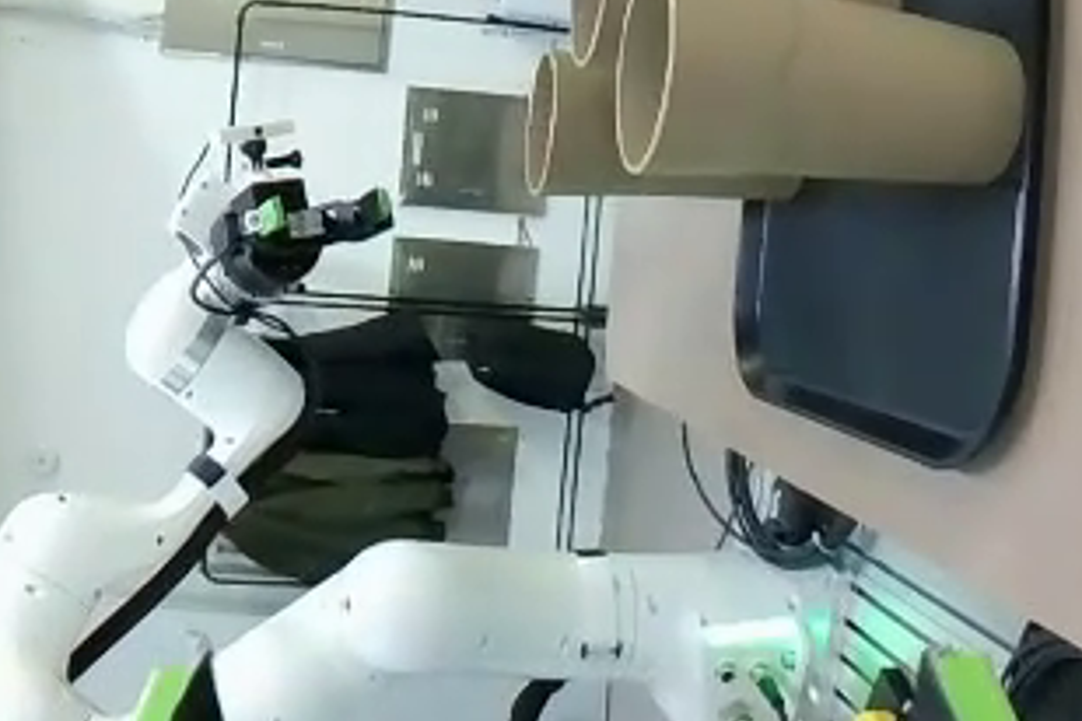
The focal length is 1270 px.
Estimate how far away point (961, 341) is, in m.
0.543
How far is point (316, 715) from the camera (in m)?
0.949
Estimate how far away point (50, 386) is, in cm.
429.8
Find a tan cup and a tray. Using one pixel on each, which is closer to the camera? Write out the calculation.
Tan cup: at (744, 75), depth ~ 46.1 cm
Tray: at (884, 295), depth ~ 62.8 cm
Comparison: 46.1 < 62.8
Answer: tan cup
